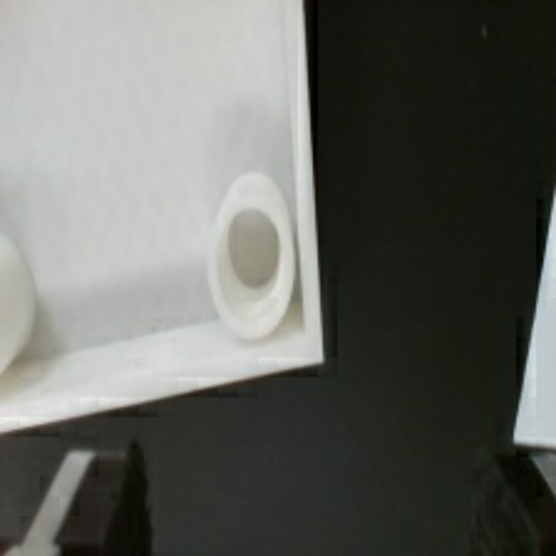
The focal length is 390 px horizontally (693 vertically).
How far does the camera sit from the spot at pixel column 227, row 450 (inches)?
7.6 inches
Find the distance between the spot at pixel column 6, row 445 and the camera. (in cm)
18.8 centimetres
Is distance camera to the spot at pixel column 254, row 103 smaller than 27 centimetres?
Yep
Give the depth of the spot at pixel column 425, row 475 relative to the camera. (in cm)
20.0 centimetres
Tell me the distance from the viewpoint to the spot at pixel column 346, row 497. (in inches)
7.9 inches
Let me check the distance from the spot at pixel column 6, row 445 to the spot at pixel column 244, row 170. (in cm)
13.8 centimetres
